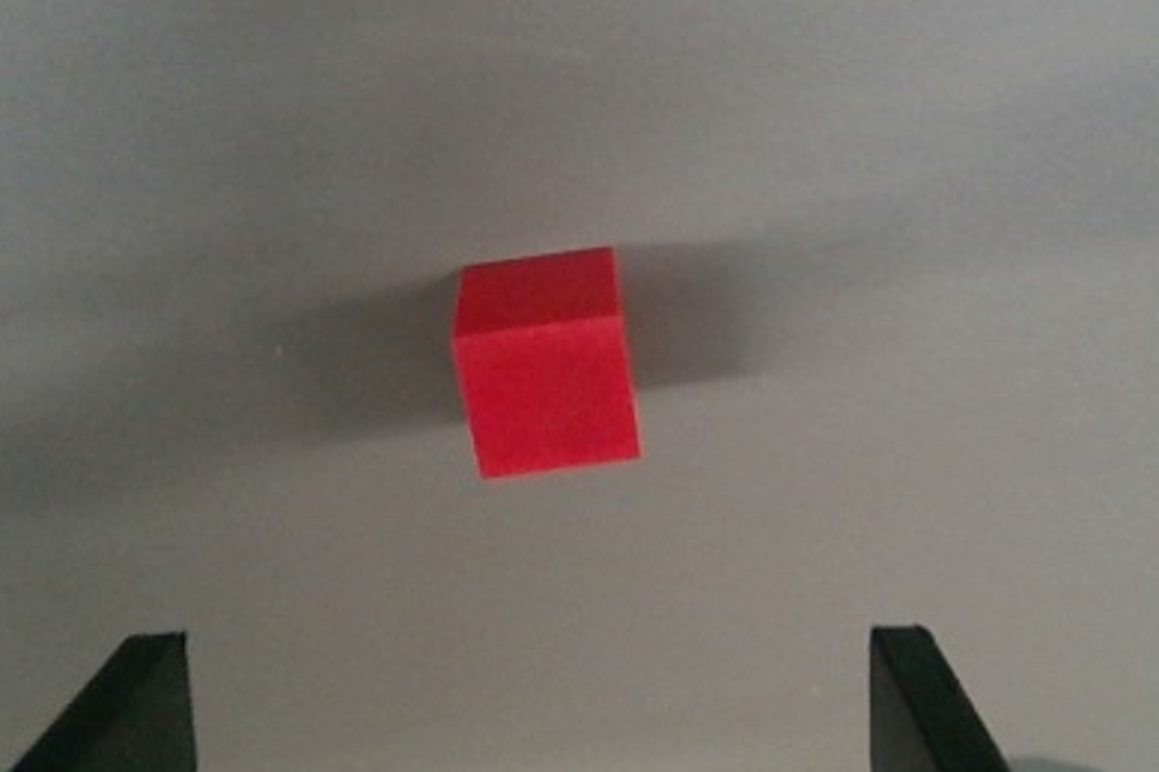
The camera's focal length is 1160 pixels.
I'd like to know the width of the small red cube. Just about 0.035 metres.
